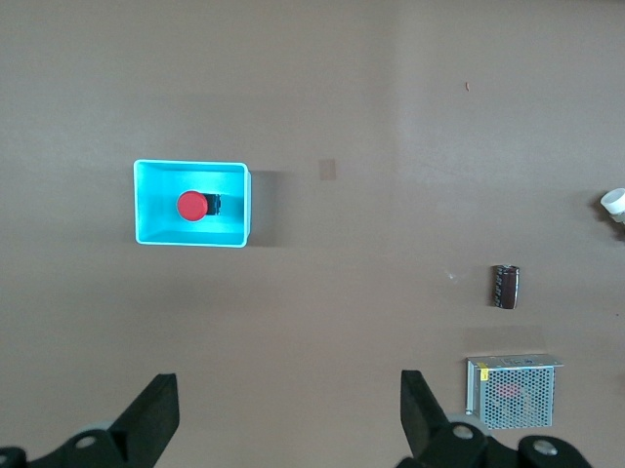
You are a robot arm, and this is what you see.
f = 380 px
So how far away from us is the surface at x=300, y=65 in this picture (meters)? approximately 0.529 meters
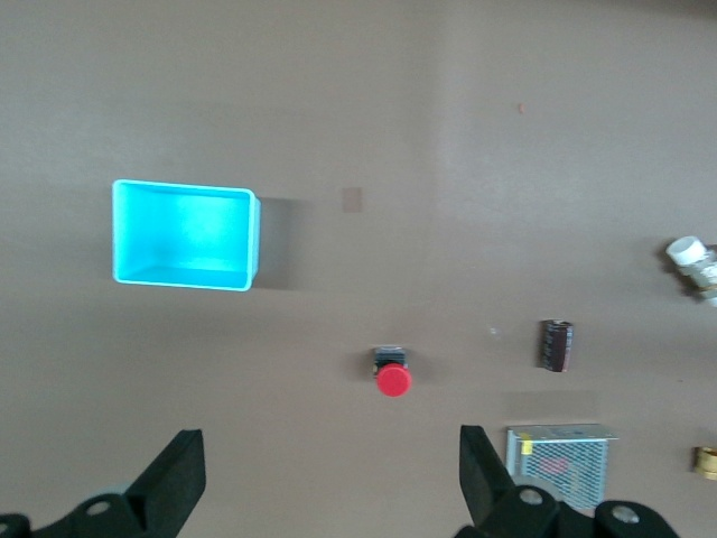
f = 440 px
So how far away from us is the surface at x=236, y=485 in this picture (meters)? approximately 0.586 meters
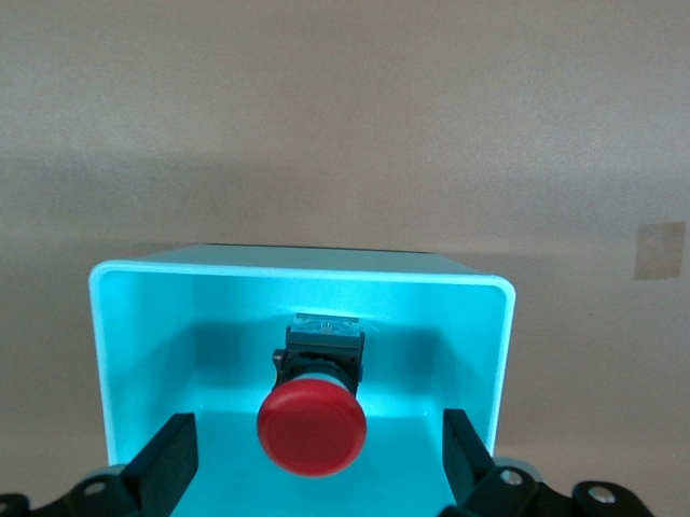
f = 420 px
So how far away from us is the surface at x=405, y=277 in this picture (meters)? approximately 0.156 meters
